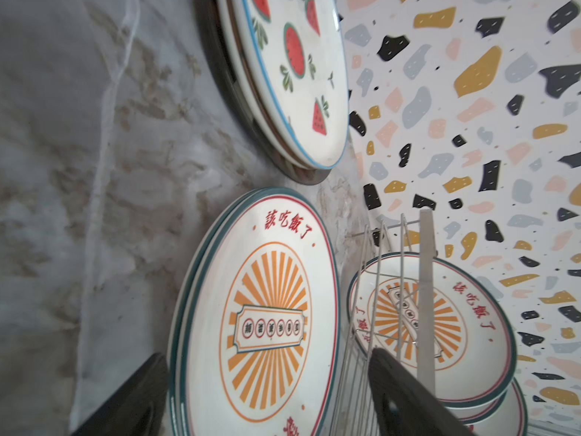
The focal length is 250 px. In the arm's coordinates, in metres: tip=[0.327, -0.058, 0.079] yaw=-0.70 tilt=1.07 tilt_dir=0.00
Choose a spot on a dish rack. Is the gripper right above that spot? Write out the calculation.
Dish rack: pixel (355, 414)
Spot straight below the gripper: (191, 347)
Error right in the picture ~ 0.330 m
Error up in the picture ~ -0.178 m
Picture right, in the arm's axes = (cos(yaw), sin(yaw)) = (cos(-0.70), sin(-0.70)) = (0.765, -0.644)
Picture up, in the arm's axes = (-sin(yaw), cos(yaw)) = (0.644, 0.765)
Move = error right * picture right + error up * picture up = 0.330 * (0.765, -0.644) + (-0.178) * (0.644, 0.765) = (0.138, -0.349) m
Goal = tip + move = (0.327, -0.058) + (0.138, -0.349) = (0.465, -0.407) m
Length of the move = sqrt(0.138**2 + (-0.349)**2) = 0.375 m
Lined up (within 0.02 m)? 0.375 >= 0.02, so no
